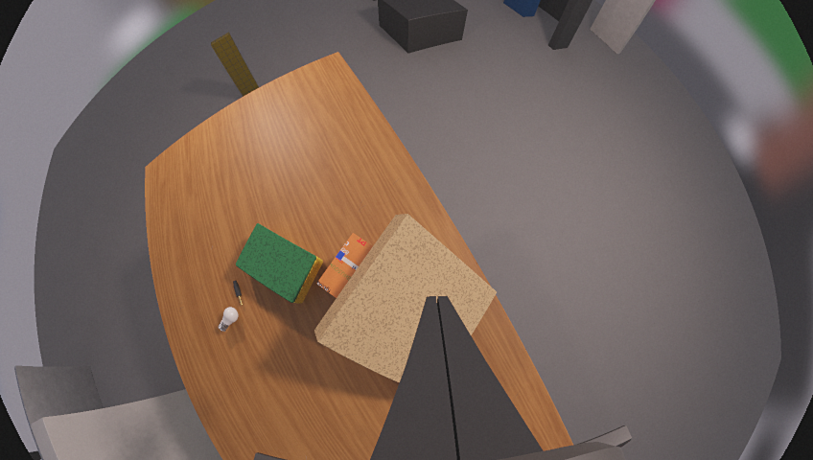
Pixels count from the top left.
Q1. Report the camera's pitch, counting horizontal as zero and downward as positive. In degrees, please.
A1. 74 deg.

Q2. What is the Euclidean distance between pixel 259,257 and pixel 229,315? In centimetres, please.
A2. 10.2cm.

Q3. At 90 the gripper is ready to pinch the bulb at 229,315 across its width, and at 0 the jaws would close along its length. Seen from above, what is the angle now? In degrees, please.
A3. 53 deg.

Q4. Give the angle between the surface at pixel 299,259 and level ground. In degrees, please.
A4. 0 deg.

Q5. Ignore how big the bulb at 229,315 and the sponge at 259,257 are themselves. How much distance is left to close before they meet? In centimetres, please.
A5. 6.1cm.

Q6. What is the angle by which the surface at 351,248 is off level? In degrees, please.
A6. 0 deg.

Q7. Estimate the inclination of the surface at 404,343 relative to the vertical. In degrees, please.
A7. 61 deg.

